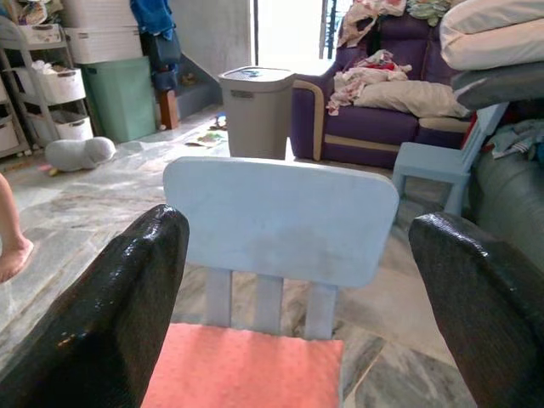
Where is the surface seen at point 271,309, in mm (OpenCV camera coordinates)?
(0, 196, 619)

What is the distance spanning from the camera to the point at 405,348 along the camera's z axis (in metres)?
1.004

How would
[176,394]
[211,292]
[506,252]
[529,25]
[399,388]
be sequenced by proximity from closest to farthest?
[506,252] < [176,394] < [211,292] < [529,25] < [399,388]

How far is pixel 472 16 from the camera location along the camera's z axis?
0.834 metres

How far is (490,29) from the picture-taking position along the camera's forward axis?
0.829 meters

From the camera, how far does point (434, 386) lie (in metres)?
0.911

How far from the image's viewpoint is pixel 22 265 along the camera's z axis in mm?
1298

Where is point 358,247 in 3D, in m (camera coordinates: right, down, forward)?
(0.134, 0.074, 0.539)

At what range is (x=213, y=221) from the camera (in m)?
0.580

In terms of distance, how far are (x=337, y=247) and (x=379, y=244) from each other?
2.54 inches

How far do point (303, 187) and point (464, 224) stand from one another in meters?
0.447

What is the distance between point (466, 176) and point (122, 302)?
1497mm

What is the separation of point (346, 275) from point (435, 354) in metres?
0.637

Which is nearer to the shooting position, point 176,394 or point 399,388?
point 176,394

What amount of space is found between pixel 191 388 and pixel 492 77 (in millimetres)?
923

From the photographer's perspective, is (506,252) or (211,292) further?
(211,292)

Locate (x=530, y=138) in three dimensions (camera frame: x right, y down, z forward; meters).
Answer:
(0.834, -0.199, 1.115)

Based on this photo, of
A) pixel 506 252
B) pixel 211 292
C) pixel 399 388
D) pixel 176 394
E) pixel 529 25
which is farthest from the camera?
pixel 399 388

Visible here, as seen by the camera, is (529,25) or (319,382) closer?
(319,382)

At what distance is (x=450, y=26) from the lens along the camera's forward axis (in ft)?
2.825

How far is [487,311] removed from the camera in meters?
0.069

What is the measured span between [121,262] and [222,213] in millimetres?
508

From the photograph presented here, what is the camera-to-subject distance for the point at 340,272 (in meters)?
0.559
